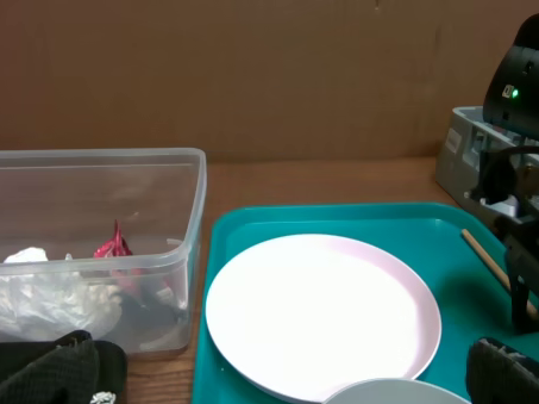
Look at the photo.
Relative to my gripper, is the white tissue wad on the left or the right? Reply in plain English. Looks like left.
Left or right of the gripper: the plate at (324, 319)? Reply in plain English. Right, that's it.
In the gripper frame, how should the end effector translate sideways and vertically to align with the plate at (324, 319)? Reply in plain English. It's 33 mm to the right and 143 mm down in the gripper's frame.
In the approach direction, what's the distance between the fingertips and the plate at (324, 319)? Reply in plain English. Estimated 176 mm.
